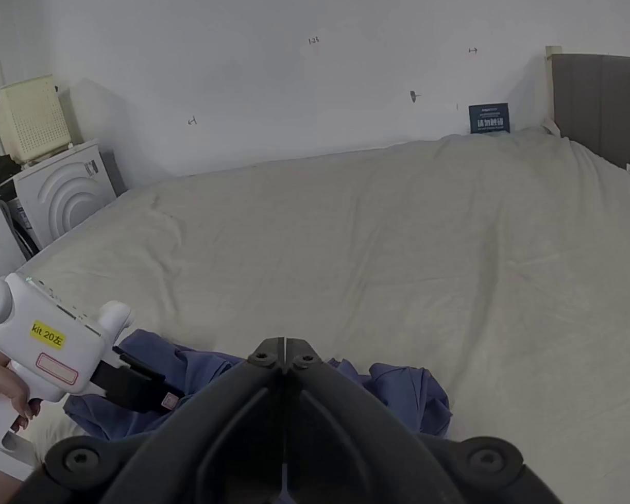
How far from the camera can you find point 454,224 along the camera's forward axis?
19.61 inches

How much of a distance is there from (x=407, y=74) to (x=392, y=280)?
2.954 ft

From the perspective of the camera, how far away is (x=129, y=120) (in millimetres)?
1236

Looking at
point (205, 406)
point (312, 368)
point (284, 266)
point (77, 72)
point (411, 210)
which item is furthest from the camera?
point (77, 72)

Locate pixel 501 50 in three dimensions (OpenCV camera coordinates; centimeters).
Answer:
(74.6, -72.5, 79.6)

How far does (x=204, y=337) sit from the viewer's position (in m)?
0.39

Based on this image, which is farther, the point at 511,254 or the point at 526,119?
the point at 526,119

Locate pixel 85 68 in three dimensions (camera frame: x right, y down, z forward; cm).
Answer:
(-130.5, -101.5, 108.4)

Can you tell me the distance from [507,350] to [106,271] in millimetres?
786

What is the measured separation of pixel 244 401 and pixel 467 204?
0.59 m

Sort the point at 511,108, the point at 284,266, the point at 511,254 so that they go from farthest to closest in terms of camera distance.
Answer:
1. the point at 511,108
2. the point at 284,266
3. the point at 511,254

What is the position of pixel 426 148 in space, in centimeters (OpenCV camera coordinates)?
(38.9, -33.9, 91.5)

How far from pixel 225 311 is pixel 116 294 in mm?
273

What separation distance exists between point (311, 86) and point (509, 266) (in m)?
0.98

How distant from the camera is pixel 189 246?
2.039ft

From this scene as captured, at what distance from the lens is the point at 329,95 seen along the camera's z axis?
103.4 cm

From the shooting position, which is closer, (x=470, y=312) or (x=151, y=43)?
(x=470, y=312)

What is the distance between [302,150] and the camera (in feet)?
3.88

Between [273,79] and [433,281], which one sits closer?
[433,281]

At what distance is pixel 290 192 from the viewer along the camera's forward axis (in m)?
0.79

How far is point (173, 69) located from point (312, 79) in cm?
66.4

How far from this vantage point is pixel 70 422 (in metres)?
0.26

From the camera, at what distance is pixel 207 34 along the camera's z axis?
0.95 meters
